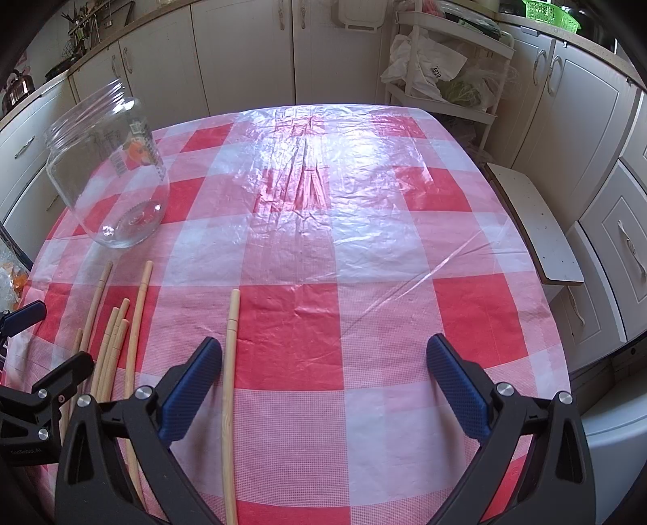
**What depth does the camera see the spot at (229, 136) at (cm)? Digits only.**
23.5

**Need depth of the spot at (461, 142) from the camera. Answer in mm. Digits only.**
724

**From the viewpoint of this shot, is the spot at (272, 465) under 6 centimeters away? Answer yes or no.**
no

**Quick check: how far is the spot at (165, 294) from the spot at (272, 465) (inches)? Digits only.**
4.4

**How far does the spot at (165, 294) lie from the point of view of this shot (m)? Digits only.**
0.129

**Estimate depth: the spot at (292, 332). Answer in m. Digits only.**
0.119

